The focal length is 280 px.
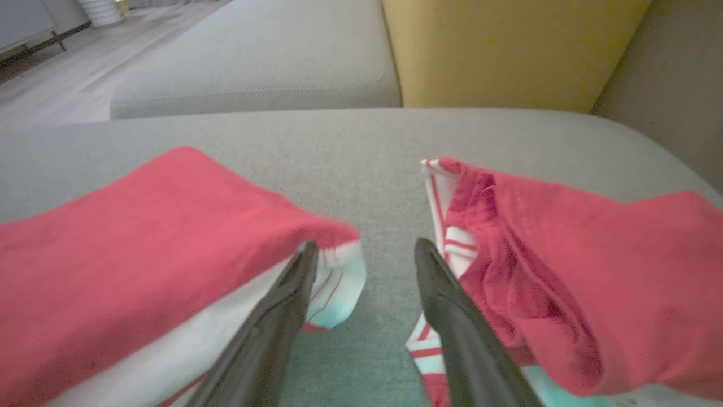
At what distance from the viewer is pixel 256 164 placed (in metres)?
0.247

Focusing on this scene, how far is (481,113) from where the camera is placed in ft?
1.081

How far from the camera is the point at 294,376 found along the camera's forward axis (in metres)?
0.138

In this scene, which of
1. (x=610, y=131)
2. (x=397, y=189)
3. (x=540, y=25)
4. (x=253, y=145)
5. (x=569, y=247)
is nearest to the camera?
(x=569, y=247)

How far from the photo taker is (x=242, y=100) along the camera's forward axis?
1.577 ft

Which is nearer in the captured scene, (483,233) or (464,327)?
(464,327)

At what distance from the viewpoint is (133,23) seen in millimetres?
2449

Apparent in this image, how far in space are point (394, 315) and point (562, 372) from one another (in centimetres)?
7.8

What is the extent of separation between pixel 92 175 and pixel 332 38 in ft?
1.694

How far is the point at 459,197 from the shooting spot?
176mm

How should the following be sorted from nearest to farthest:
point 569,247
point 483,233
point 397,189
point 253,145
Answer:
point 569,247 → point 483,233 → point 397,189 → point 253,145

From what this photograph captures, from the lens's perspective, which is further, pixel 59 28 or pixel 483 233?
pixel 59 28

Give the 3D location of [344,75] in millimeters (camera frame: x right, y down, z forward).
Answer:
(-31, -266, 489)

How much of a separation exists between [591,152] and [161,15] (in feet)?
12.168

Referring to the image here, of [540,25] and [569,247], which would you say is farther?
[540,25]

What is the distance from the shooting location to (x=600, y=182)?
23.2 centimetres

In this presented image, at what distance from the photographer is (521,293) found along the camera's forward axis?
0.133 m

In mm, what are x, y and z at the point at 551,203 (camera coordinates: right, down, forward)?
(106, -13, 154)

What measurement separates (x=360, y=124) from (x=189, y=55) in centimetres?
46.8

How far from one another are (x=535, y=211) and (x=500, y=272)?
1.51 inches

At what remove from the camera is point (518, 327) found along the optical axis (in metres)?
0.117

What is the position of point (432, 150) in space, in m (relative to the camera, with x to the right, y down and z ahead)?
(0.067, -0.072, 0.263)

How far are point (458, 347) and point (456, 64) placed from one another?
438 mm
